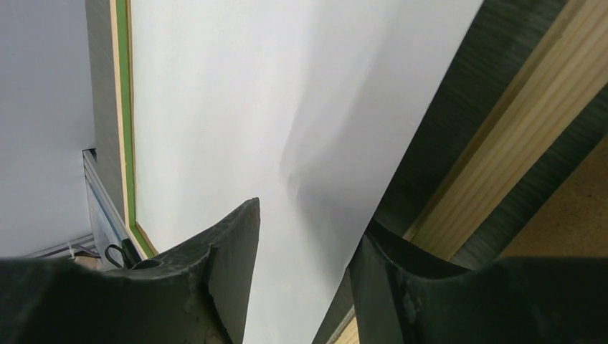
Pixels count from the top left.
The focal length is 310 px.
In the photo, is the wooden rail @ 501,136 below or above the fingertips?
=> above
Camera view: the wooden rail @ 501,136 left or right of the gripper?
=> right
